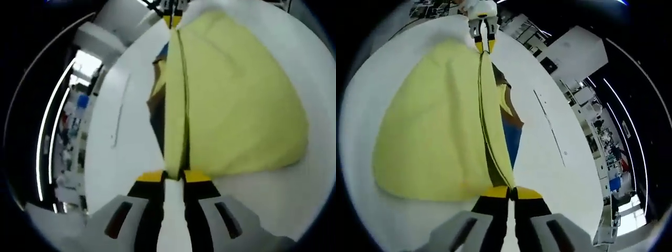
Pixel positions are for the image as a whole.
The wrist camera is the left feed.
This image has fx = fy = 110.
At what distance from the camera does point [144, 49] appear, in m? approximately 0.376 metres
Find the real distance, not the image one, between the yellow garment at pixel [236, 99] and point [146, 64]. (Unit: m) approximately 0.282 metres
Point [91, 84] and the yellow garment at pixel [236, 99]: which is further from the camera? point [91, 84]
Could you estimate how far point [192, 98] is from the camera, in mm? approximately 132 millimetres
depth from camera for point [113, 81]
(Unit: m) approximately 0.528 metres
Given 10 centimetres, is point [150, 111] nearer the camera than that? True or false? false
